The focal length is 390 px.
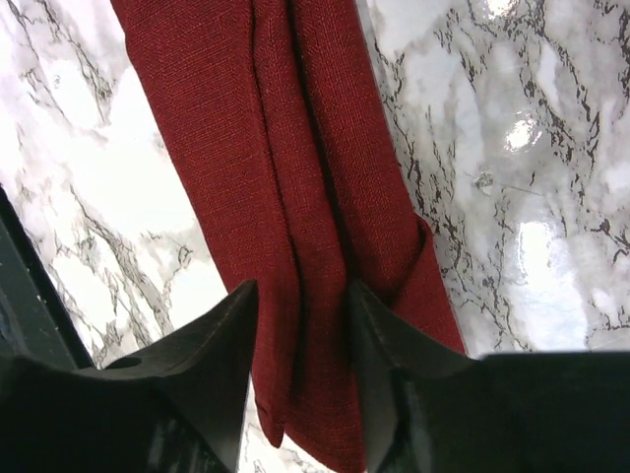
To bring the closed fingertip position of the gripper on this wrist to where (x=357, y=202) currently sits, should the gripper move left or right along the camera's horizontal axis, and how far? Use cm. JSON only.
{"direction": "right", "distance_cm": 2.1}

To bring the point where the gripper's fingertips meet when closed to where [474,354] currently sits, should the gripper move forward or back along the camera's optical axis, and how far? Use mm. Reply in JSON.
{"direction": "forward", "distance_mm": 20}

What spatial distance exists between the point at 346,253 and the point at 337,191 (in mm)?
25

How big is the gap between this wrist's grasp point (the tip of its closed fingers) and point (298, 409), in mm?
53

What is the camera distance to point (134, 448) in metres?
0.054

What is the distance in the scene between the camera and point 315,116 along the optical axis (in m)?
0.140

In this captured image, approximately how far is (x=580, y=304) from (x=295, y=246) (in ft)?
0.363

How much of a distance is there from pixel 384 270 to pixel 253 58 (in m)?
0.091

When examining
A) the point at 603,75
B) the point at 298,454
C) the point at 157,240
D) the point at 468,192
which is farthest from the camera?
the point at 298,454

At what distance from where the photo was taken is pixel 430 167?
0.146 m

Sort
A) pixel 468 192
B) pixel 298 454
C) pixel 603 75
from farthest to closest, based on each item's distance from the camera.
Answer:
1. pixel 298 454
2. pixel 468 192
3. pixel 603 75

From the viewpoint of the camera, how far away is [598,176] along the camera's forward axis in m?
0.128

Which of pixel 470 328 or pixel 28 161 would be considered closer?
pixel 470 328

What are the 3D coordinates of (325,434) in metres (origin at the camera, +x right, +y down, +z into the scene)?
(0.003, 0.079, 0.155)

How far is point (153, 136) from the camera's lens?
0.610 feet

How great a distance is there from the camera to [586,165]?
0.128 m

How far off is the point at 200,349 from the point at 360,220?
0.266ft

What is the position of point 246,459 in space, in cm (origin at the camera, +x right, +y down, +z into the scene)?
(-4.8, 14.8, 25.7)

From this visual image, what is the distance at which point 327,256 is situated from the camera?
14.6cm

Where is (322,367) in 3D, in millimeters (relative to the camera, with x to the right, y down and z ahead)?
(2, 51, 153)

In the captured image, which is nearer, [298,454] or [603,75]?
[603,75]

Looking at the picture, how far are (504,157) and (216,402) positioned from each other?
0.121 meters

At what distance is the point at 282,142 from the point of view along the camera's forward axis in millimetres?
139

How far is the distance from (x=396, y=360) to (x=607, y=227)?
0.352 ft

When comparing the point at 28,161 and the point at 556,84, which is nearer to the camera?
the point at 556,84

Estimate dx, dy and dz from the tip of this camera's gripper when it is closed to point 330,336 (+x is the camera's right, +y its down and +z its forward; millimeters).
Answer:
(11, 19, 3)

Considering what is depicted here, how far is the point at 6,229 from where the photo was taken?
26.1cm
